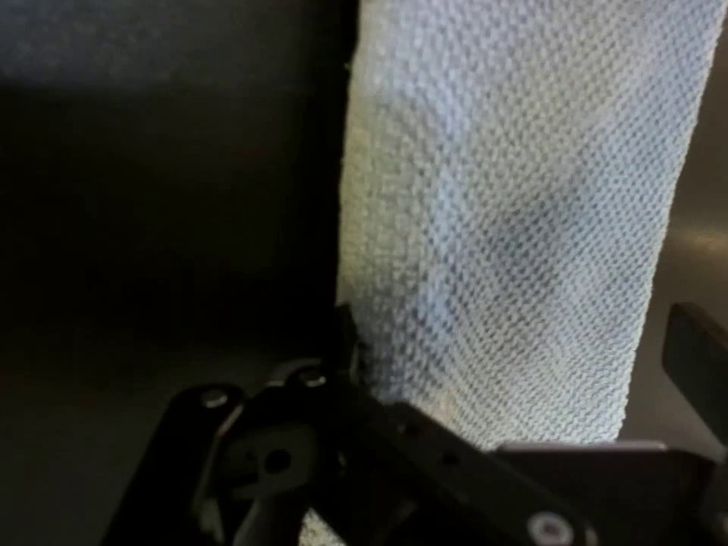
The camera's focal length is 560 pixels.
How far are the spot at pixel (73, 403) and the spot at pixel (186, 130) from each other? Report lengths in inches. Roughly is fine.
2 in
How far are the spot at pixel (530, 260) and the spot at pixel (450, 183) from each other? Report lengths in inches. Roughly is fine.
2 in
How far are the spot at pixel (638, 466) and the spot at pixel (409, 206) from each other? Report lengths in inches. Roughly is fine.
3 in
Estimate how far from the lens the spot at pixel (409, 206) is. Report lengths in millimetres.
141 mm
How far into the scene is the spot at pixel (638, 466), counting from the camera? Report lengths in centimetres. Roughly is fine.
9 cm
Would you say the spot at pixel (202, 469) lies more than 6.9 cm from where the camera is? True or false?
true
